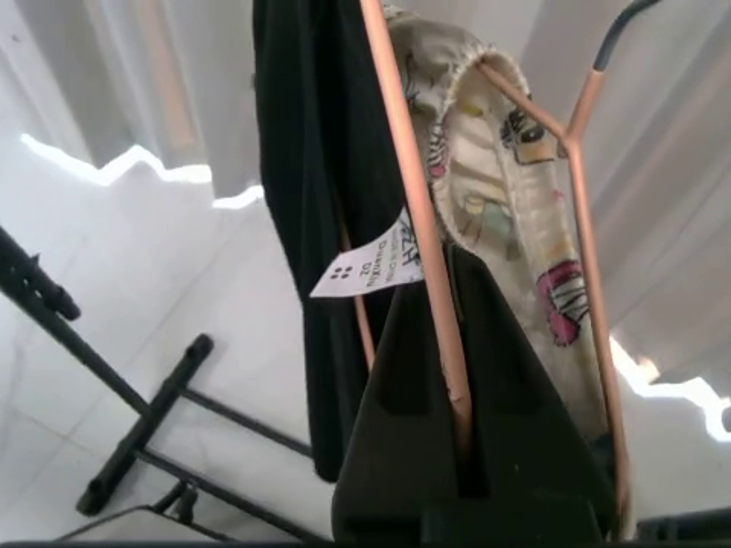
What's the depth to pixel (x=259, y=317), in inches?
About 46.7 inches from the camera.
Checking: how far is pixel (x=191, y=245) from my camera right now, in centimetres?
I'd say 126.4 centimetres.
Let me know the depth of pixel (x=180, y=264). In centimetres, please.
Looks like 123.9 centimetres.
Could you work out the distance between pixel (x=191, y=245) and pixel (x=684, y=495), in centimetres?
Close to 131.1 centimetres.
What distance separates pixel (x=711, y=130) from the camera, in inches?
24.2 inches, roughly.
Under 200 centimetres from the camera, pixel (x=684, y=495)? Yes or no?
yes
